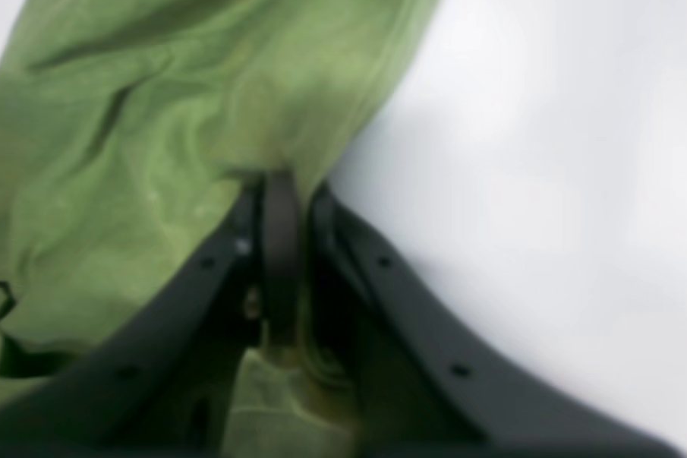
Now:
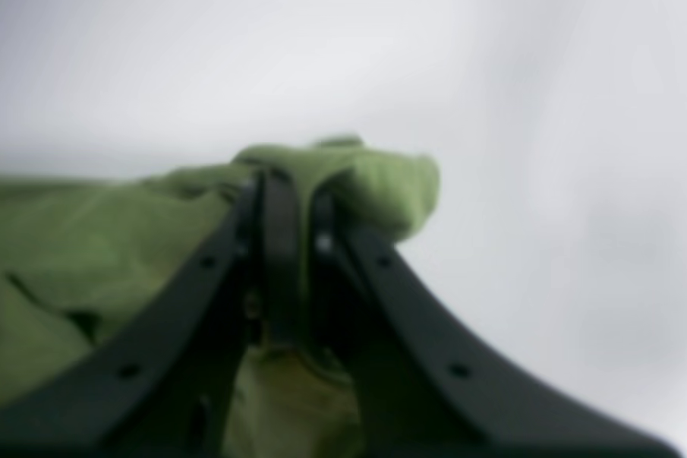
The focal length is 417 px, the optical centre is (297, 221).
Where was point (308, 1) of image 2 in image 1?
out of view
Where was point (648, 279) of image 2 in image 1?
out of view
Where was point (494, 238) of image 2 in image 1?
out of view
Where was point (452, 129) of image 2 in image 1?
out of view
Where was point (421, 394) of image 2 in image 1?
on the gripper
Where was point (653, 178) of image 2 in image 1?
out of view
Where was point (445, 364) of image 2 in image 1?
on the gripper
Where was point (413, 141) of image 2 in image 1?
out of view
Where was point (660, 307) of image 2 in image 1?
out of view
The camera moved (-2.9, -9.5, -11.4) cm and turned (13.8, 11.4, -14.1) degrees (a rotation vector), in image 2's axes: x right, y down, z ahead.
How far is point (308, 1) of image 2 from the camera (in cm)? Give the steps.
In image 1: out of view, so can't triangulate
Depth by eye ≈ 34.0 cm
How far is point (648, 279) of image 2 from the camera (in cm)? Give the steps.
In image 1: out of view, so can't triangulate
Depth by eye ≈ 20.7 cm
